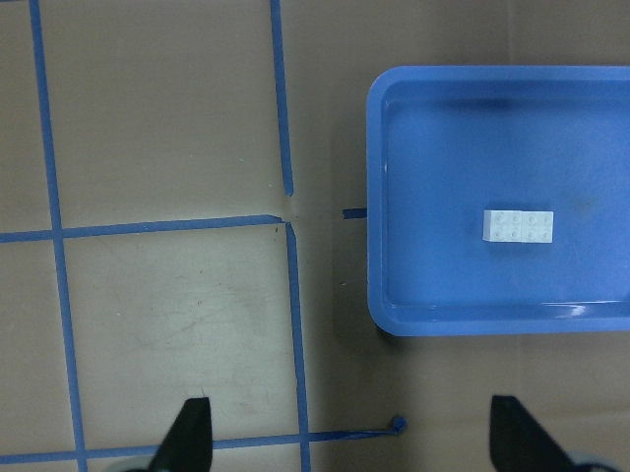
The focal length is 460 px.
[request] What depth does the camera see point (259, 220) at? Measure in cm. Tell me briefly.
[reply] Looking through the camera, point (259, 220) is about 47.9 centimeters away.
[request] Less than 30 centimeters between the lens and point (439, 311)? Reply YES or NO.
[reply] NO
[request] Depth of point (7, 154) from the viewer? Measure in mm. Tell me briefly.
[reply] Point (7, 154) appears at a camera distance of 467 millimeters.
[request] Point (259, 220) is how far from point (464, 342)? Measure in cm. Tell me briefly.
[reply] The distance from point (464, 342) to point (259, 220) is 25.7 centimeters.
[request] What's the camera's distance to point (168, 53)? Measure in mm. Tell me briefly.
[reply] The depth of point (168, 53) is 464 millimeters.
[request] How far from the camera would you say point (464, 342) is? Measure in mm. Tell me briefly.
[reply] In this image, the depth of point (464, 342) is roughly 495 millimeters.
